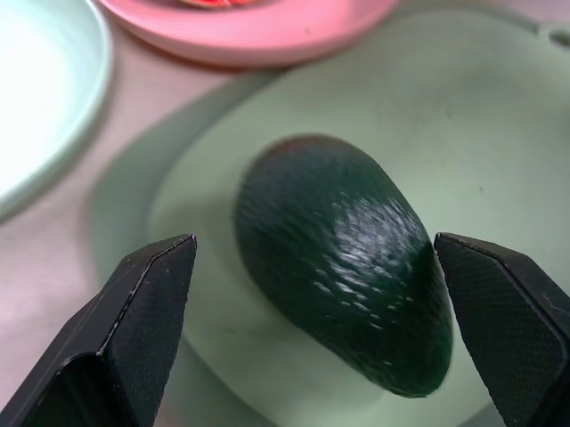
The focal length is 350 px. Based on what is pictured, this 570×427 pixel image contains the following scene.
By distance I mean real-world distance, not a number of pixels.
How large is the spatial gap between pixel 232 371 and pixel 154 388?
5.0cm

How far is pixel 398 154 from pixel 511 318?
0.392 feet

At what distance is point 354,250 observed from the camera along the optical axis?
0.09 metres

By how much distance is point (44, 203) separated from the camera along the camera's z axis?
14.6 centimetres

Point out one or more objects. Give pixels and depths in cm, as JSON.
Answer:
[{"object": "avocado", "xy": [343, 267], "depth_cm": 9.2}]

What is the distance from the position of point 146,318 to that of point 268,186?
2.06 inches

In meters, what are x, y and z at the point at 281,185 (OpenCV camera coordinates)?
(-0.001, -0.009, 0.105)

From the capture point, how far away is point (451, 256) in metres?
0.09

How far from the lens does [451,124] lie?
0.622 feet

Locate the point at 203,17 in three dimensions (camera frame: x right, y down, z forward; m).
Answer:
(-0.048, -0.118, 0.207)

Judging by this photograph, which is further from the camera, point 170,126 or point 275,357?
point 170,126

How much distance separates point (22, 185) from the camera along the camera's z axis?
147mm

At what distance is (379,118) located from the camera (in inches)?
7.29

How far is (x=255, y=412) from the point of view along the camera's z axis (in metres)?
0.11

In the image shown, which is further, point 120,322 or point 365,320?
point 365,320

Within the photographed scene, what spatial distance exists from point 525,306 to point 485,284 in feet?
0.04

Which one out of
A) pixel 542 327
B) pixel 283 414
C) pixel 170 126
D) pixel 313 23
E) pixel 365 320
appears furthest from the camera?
pixel 313 23

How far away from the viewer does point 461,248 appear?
88 mm
